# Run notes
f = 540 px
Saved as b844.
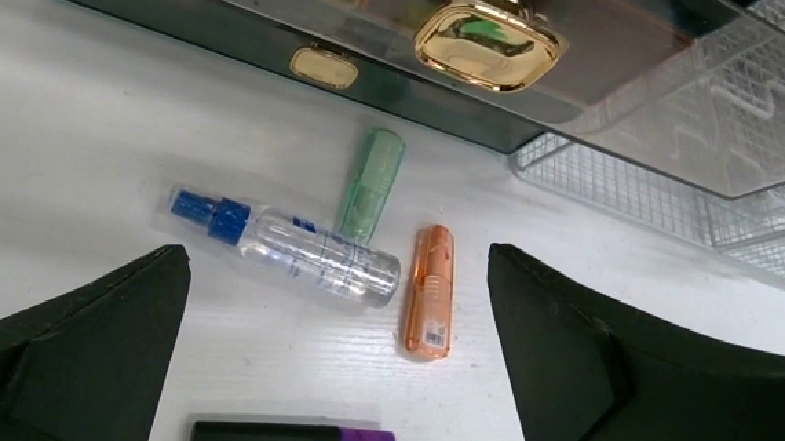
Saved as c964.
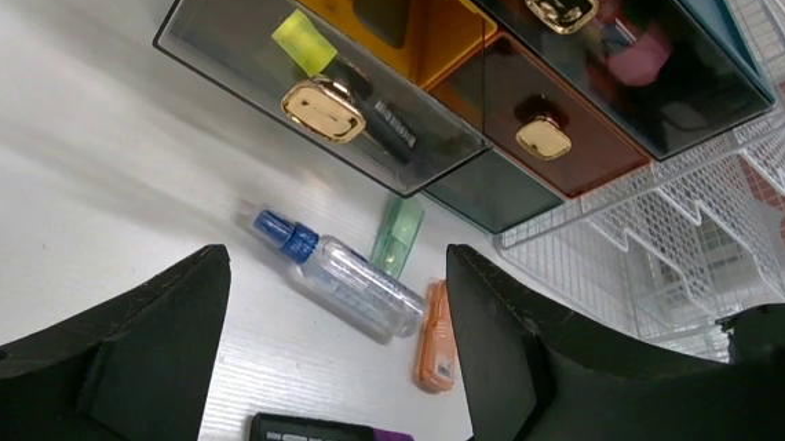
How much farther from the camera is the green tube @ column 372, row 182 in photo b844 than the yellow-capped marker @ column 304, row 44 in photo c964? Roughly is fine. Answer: 2 in
